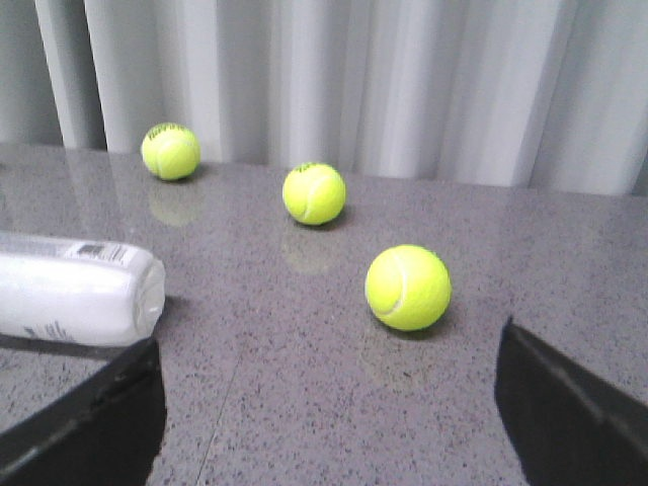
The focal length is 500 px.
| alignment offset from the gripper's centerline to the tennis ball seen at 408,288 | 6.0 cm to the right, 9.7 cm down |
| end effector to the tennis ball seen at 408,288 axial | 23.2 cm |
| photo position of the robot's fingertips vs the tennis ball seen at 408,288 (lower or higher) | lower |
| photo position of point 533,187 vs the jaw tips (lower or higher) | higher |
